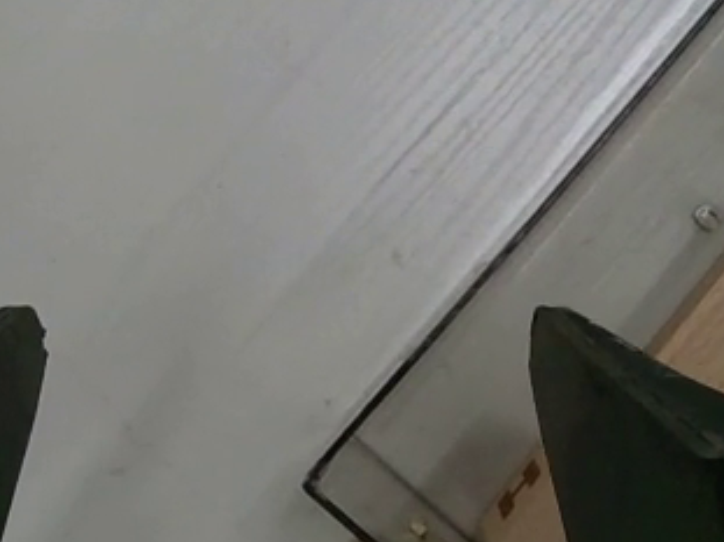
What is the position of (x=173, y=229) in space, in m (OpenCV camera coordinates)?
(-0.055, -0.012, 0.261)

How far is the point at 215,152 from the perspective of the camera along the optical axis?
26.0 cm

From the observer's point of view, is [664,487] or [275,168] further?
[275,168]

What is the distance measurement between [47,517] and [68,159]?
105 millimetres

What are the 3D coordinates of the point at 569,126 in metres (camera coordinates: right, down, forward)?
(0.057, -0.040, 0.253)

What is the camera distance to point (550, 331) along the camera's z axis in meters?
0.139

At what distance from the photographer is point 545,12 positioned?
25.3 cm

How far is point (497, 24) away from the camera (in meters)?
0.254

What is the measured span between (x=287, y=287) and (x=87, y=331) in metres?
0.061

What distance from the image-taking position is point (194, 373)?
0.261 meters

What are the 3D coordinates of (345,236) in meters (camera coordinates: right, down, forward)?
(-0.005, -0.010, 0.257)

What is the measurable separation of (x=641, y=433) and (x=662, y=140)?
0.549ft

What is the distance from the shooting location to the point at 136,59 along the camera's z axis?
26.2cm

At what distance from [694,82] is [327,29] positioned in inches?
4.03

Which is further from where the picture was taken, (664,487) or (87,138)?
(87,138)

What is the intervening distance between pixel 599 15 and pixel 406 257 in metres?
0.086

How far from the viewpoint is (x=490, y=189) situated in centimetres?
25.5

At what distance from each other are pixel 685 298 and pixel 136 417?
6.18 inches

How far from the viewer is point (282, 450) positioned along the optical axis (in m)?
0.259

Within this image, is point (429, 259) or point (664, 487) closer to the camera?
point (664, 487)

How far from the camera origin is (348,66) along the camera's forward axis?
10.13 inches
